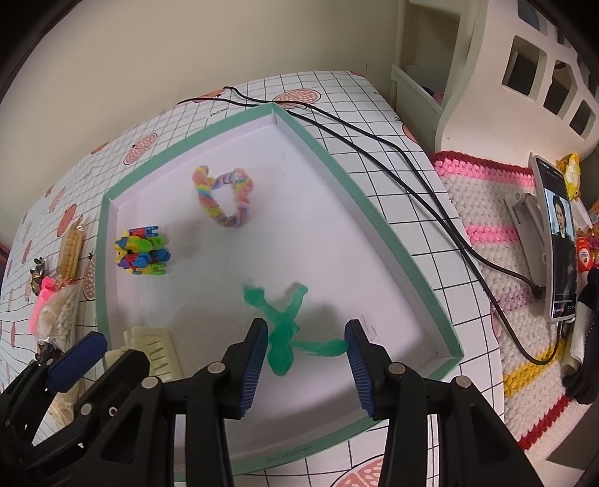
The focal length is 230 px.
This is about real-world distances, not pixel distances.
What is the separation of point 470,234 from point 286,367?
0.622 feet

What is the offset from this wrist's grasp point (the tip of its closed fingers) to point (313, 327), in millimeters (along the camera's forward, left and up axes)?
(15, -5, -4)

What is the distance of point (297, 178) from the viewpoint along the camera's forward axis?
0.636 feet

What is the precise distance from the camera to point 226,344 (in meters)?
0.14

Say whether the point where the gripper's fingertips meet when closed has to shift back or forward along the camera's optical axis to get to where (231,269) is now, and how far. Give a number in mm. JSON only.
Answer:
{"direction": "forward", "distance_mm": 35}

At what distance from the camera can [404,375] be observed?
0.07 metres

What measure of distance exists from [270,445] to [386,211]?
194 mm

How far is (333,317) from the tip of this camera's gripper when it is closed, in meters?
0.03

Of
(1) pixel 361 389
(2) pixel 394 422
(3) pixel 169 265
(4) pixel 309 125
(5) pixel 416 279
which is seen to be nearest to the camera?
(2) pixel 394 422

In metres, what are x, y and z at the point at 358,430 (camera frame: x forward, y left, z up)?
(0.096, -0.029, -0.087)

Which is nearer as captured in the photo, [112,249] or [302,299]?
[302,299]

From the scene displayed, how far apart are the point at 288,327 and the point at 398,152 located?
0.20 metres

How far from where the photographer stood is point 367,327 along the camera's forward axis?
141 mm

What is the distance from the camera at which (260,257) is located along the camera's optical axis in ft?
0.55

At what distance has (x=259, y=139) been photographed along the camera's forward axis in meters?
0.22

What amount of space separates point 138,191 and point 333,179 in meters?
0.22

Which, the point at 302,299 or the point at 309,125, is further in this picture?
the point at 309,125

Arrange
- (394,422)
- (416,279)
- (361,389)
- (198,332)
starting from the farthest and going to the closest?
1. (198,332)
2. (416,279)
3. (361,389)
4. (394,422)

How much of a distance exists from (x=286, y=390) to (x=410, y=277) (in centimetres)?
10.5

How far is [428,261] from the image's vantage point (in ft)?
0.51

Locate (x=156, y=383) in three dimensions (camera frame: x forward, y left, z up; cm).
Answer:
(6.3, 5.3, -4.3)

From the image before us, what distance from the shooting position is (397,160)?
7.81 inches

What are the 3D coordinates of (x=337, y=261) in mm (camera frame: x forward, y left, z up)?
(161, -24, 2)

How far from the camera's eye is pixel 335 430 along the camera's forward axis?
0.363 ft

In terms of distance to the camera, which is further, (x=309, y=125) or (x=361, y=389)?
(x=309, y=125)

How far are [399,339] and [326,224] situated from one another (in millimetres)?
98

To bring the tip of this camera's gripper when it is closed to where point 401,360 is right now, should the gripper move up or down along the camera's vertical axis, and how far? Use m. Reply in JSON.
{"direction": "down", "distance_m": 0.026}
